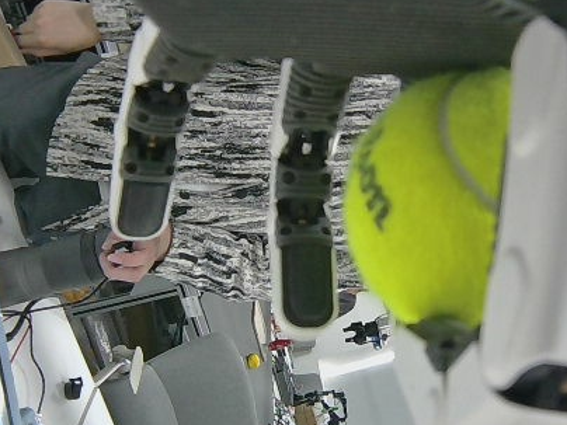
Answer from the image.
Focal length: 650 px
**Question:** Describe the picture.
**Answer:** A robotic hand holds a yellow-green tennis ball in front of a person in a black-and-white patterned top, with a grey chair and a cluttered room behind.

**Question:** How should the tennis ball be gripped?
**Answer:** Gently but firmly, with fingers around it.

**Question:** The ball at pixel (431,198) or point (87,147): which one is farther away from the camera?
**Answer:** point (87,147)

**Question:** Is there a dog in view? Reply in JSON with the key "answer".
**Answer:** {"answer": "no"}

